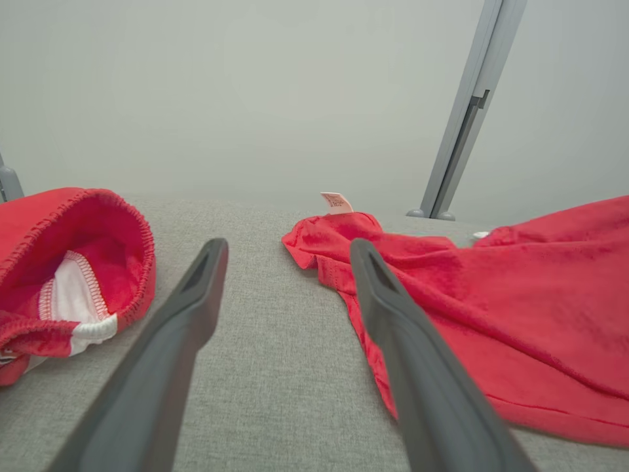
Ranking pixel 339,53 and the garment at 567,315 by distance from the camera, which comes out farther? Answer in JSON.
Answer:
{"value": "pixel 339,53"}
what is distance of pixel 628,44 to the camera
In cm, please. Answer in JSON.
Answer:
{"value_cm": 57.1}
Pixel 235,334 is how far from the camera, in cm? Answer in JSON.
Answer:
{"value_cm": 23.0}
If I drew a straight line from the garment at 567,315 to pixel 628,44, how long would it be, in cm? Answer in JSON.
Answer:
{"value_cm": 64.4}
What distance is pixel 90,84 from the camera at, in cm? Answer in JSON.
Answer:
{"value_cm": 61.6}
what is distance of pixel 508,244 to the camera
In cm, please. Answer in JSON.
Answer:
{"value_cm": 30.9}
